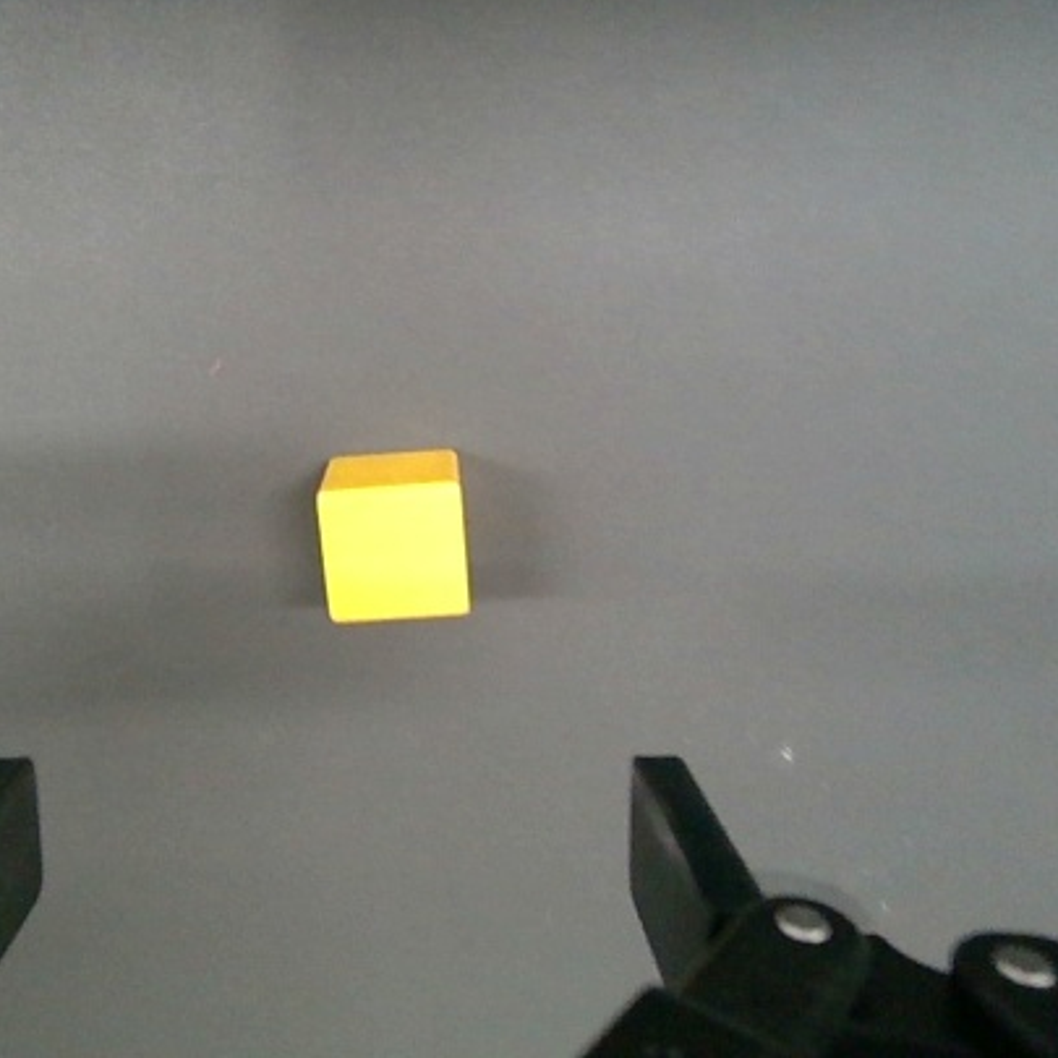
| the yellow block at (x=387, y=508) width across | 5.0 cm |
| depth of the yellow block at (x=387, y=508) | 35.6 cm |
